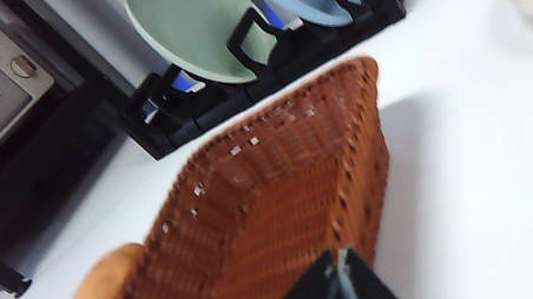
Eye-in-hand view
Query: Is the tan potato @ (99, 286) on the right-hand or left-hand side of the basket @ (286, 187) in this picture?
Result: left
Query: with the tan potato as reference, is the basket @ (286, 187) up or down in the image
Result: up
